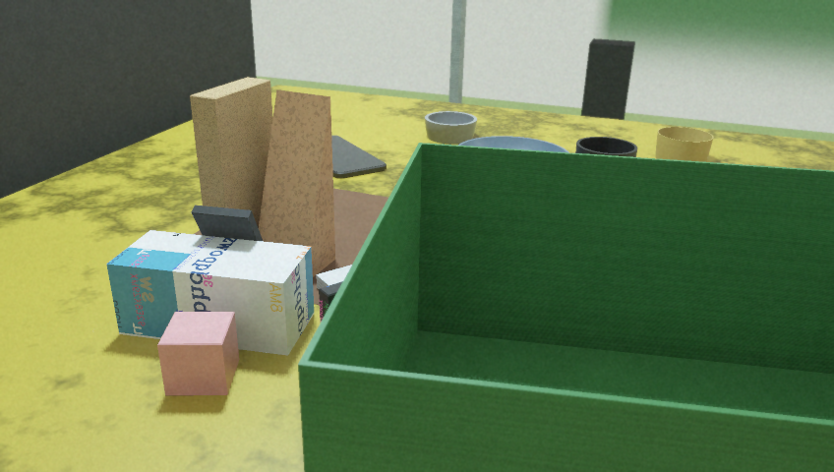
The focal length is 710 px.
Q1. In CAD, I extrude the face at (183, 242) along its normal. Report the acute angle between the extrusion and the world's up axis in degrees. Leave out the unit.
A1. 0

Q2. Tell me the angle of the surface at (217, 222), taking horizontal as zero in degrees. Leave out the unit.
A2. 63

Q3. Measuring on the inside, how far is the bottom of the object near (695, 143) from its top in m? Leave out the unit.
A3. 0.032

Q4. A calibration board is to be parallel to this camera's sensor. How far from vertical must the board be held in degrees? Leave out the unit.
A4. 25

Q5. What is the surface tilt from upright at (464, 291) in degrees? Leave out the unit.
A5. 0

